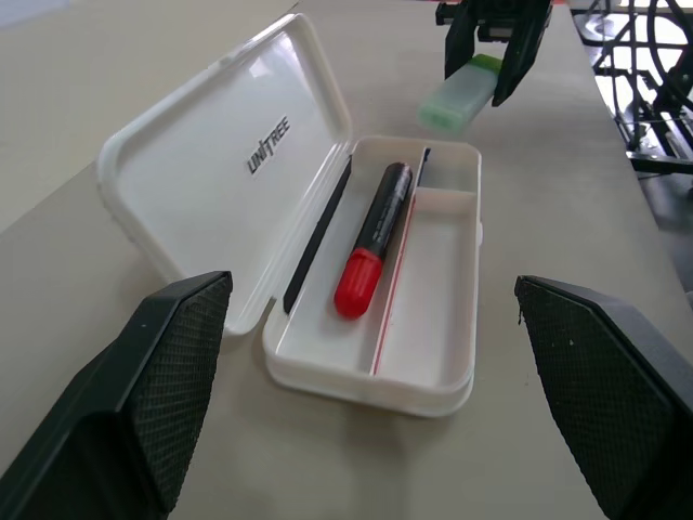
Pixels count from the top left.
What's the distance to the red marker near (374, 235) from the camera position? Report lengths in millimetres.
195 mm
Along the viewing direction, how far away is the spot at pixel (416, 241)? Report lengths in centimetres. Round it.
21 cm
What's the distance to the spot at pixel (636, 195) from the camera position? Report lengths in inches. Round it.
9 in
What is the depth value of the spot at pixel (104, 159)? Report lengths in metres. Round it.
0.11 m
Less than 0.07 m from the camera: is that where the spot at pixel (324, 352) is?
nope
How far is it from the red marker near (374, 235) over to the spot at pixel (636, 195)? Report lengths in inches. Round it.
6 in
